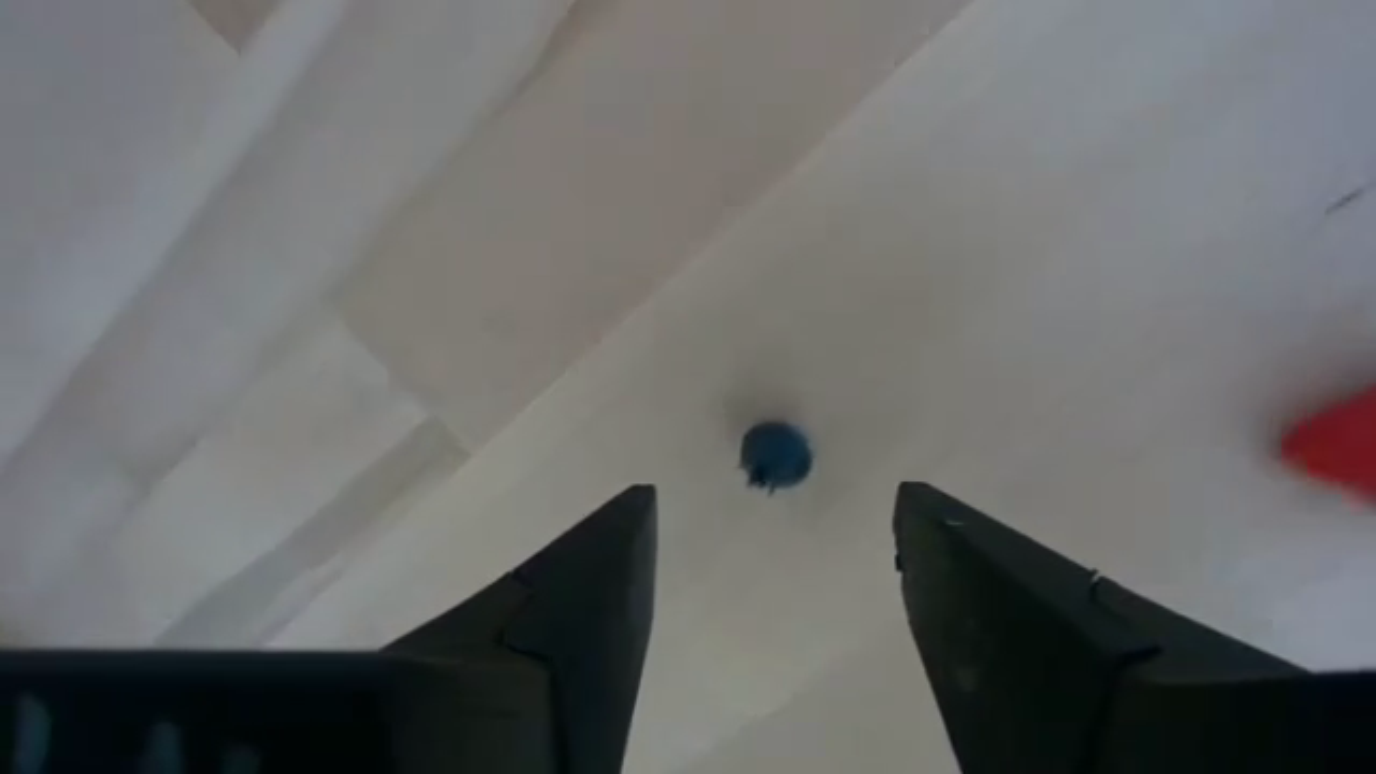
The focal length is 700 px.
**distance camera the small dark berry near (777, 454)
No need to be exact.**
About 15 cm.

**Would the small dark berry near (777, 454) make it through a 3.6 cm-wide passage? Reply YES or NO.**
YES

